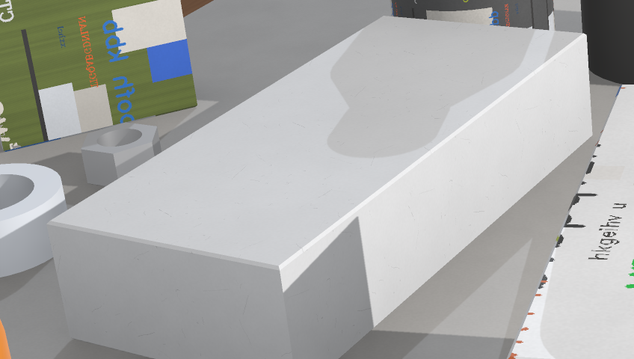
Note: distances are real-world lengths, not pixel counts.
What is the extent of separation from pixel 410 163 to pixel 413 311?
42 millimetres

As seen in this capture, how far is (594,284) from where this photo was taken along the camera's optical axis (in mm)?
304

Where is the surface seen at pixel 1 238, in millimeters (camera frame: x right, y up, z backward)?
(-100, -19, -509)

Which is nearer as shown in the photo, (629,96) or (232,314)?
(629,96)

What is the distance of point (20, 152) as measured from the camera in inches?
24.13

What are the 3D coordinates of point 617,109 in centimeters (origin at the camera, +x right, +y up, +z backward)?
(7.1, 1.7, -38.1)

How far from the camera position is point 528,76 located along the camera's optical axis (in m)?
0.513

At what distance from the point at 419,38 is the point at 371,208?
5.15 inches

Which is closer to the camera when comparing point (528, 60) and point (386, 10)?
point (528, 60)

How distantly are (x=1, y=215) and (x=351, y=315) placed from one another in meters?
0.132

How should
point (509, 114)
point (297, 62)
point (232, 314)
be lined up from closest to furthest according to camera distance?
point (232, 314) < point (509, 114) < point (297, 62)

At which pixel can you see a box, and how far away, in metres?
[323, 194], 0.448 metres

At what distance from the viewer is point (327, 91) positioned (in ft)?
1.712

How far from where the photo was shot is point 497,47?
1.773 feet

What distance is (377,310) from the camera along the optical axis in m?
0.452

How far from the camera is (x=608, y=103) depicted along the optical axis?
58.5 centimetres

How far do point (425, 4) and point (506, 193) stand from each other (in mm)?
98

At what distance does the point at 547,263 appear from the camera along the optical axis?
315 mm
